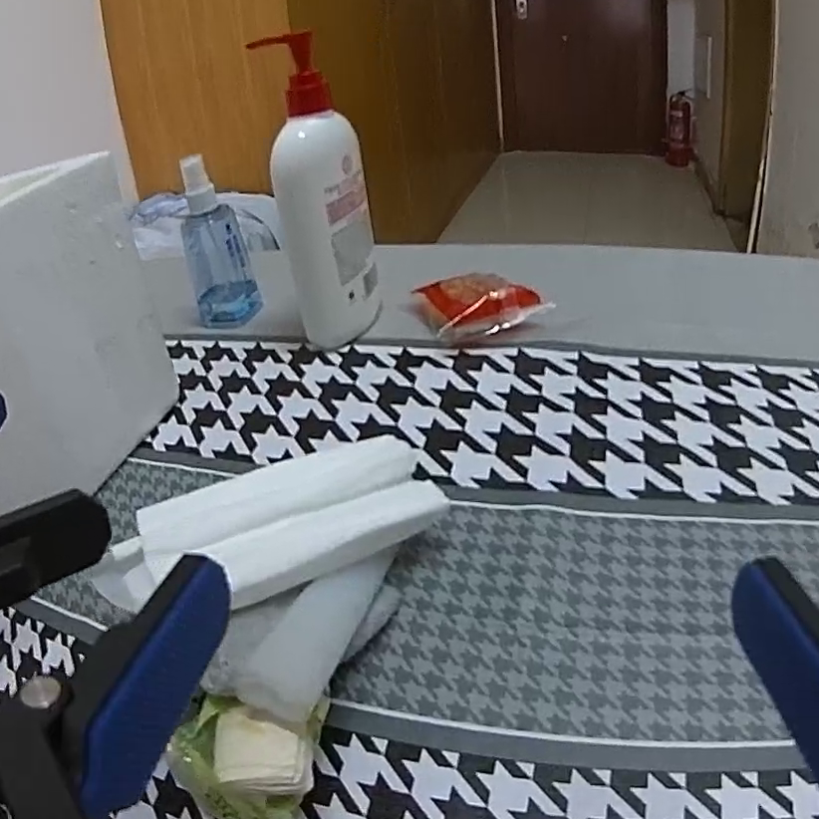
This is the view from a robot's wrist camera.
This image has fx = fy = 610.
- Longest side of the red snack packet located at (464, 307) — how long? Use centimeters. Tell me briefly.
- Around 7.3 cm long.
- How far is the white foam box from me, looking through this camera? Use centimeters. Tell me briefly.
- It's 21.9 cm away.
